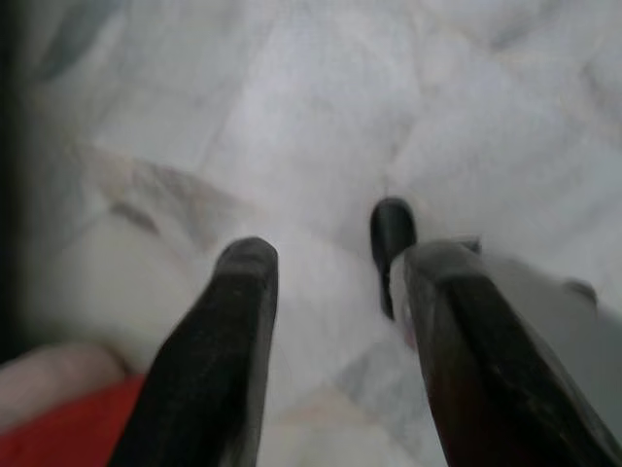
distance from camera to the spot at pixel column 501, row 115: 61.2 cm.
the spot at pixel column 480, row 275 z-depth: 7.7 cm.
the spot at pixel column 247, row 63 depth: 64.8 cm.
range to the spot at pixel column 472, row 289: 7.3 cm.
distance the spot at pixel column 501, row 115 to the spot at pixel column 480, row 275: 62.5 cm.
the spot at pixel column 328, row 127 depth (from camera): 63.6 cm.
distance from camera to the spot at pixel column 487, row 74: 61.3 cm.
